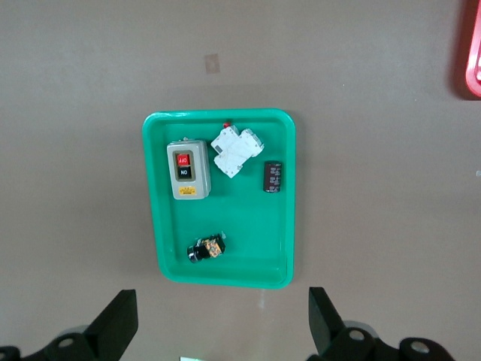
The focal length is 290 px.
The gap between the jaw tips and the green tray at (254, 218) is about 15 inches.
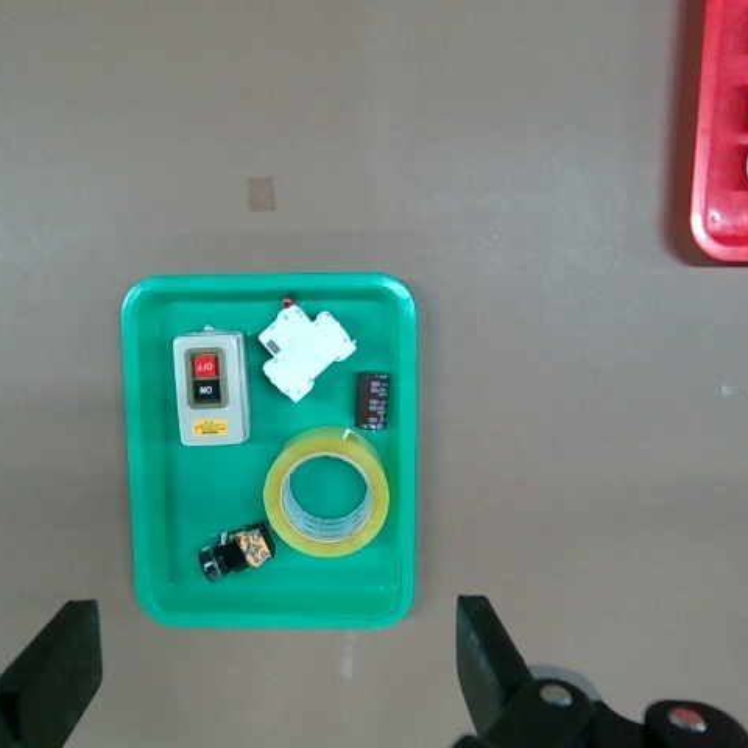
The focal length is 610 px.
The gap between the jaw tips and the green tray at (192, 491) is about 17 inches.
